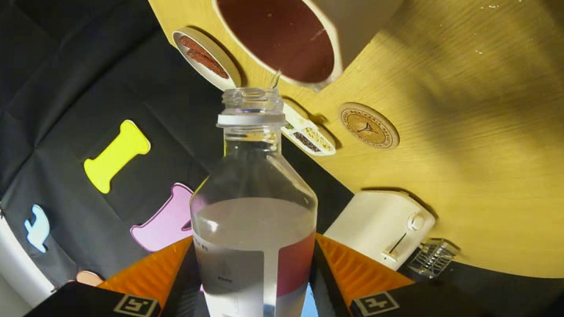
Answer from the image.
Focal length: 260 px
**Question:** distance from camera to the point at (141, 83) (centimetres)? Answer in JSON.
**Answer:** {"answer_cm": 76.2}

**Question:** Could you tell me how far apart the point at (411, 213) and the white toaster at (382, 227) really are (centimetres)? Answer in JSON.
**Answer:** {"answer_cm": 5.5}

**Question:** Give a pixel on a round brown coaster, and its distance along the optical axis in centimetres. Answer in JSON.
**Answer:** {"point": [369, 125], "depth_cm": 31.0}

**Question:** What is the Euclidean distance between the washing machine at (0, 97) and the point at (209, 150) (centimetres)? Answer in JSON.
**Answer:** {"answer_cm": null}

